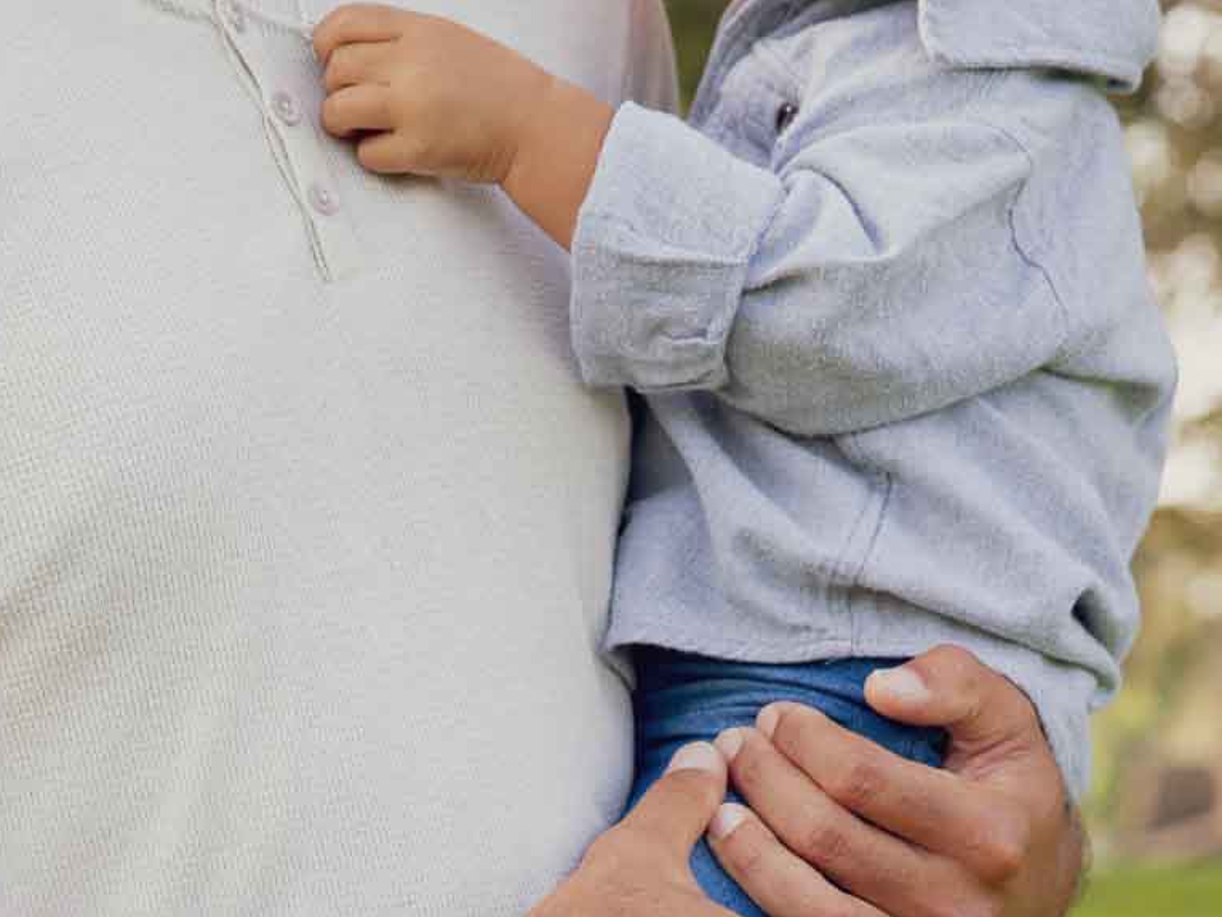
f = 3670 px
Estimate the camera's range to the rolled shirt cuff at pixel (664, 255). Give it in meters. Number only.

1.28

I need to know which is nearer the camera, the surface at (74, 165) or the surface at (1072, 524).

surface at (74, 165)

How far off is the surface at (445, 82) from whoever took this picture (meters)? Number only.

1.26

